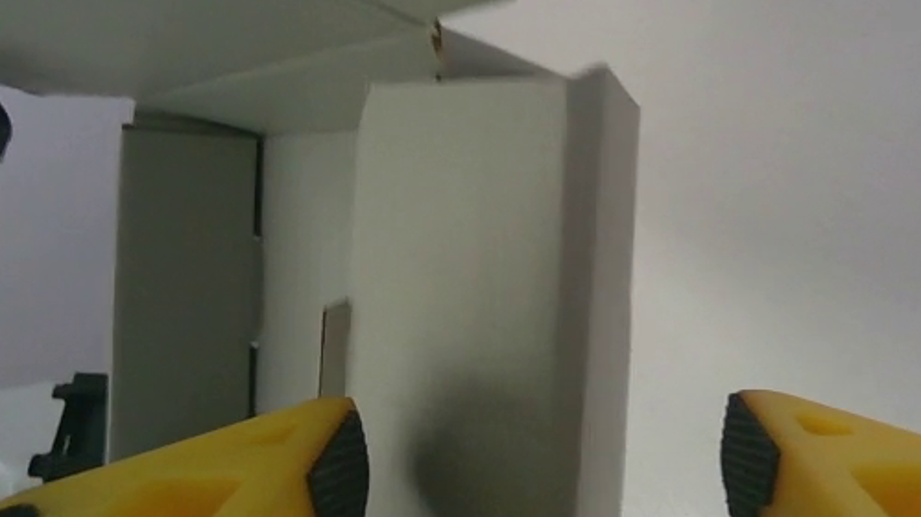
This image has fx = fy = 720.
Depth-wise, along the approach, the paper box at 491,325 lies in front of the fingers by 0.7cm.
